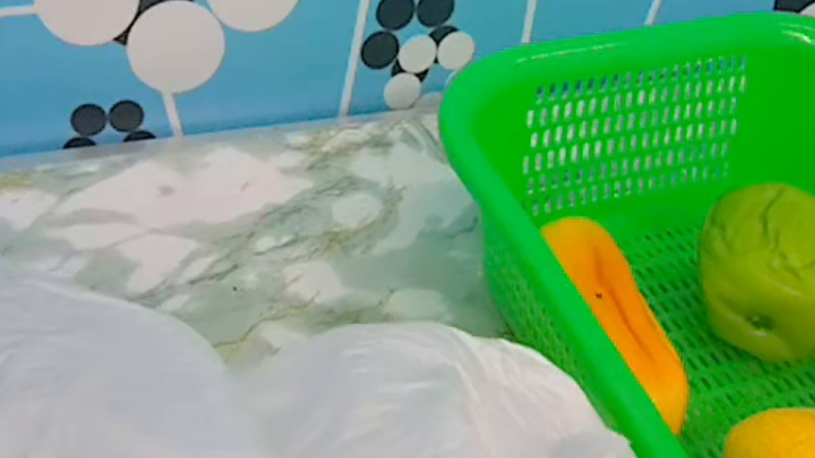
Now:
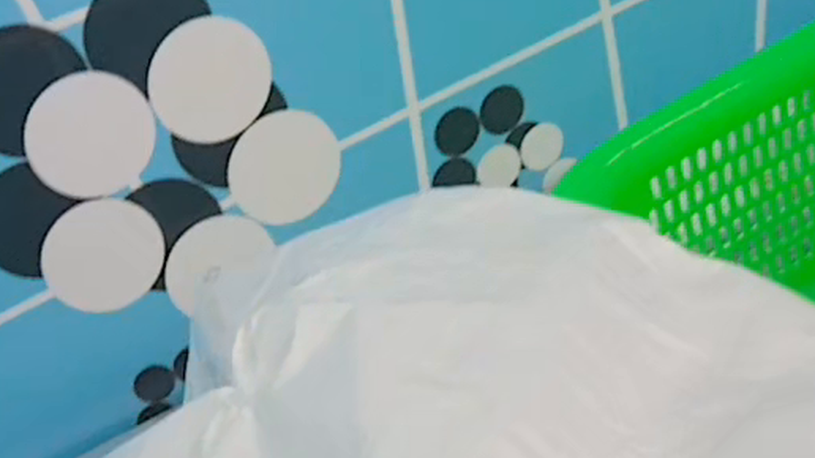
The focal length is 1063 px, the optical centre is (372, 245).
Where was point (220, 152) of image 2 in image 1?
out of view
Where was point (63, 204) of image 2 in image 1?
out of view
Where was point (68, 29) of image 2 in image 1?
out of view
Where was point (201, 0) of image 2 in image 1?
out of view
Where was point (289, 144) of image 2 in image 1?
out of view
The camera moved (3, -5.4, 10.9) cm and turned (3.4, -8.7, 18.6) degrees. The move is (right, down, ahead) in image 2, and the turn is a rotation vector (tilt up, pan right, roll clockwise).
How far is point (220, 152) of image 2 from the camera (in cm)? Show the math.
Match in image 1: out of view, so can't triangulate
Estimated depth ≈ 48.4 cm
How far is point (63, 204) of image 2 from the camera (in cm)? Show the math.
Match in image 1: out of view, so can't triangulate
Estimated depth ≈ 46.7 cm
